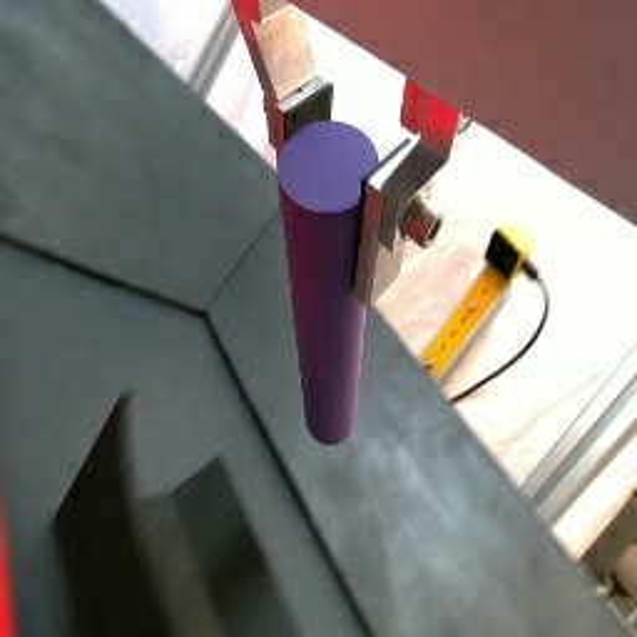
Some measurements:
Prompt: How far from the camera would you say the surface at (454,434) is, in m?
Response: Maybe 0.443 m.

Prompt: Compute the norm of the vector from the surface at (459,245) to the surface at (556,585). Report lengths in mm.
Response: It comes to 341 mm.

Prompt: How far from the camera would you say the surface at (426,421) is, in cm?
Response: Its depth is about 44.8 cm.

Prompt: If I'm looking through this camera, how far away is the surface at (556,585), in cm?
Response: About 36.8 cm.

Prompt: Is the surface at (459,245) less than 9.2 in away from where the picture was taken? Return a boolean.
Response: false

